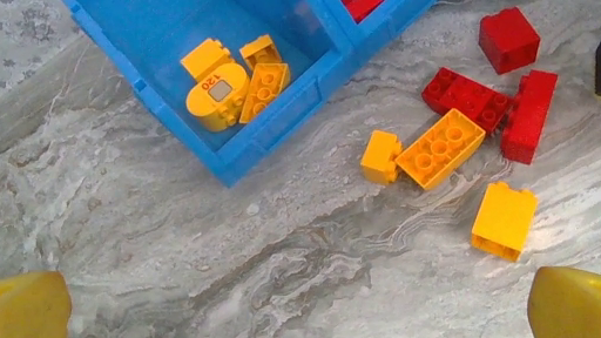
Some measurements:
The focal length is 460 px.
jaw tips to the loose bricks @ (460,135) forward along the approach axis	24.9 cm
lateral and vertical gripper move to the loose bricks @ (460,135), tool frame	12.8 cm right; 9.0 cm down
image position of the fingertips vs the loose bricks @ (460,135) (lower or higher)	lower
